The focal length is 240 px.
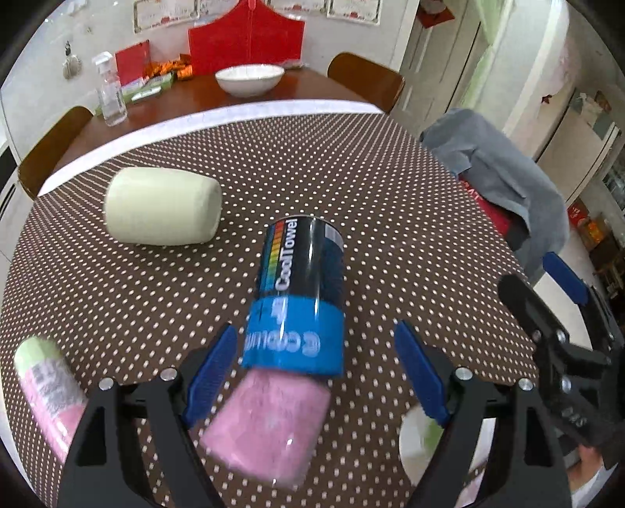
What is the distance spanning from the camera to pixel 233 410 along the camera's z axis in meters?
0.107

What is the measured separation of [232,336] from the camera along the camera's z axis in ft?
0.359

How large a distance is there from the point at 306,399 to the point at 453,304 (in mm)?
188

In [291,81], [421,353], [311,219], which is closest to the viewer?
[421,353]

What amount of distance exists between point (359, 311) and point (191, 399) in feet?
0.554

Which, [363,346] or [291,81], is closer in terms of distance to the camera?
[363,346]

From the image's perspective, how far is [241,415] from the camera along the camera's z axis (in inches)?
4.17

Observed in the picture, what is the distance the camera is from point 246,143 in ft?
1.077

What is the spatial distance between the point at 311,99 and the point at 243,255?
449 mm

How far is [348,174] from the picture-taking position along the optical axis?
312 mm

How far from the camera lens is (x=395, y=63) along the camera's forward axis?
37.58 inches

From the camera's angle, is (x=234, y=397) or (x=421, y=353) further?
(x=234, y=397)

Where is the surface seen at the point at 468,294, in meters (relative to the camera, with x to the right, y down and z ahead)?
(0.179, 0.039, 0.236)

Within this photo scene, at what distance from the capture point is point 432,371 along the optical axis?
0.075 metres

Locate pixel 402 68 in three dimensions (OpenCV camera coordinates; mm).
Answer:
(816, -1782, 1578)

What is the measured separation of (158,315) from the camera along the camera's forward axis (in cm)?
18.1

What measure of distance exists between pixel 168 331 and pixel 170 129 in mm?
385
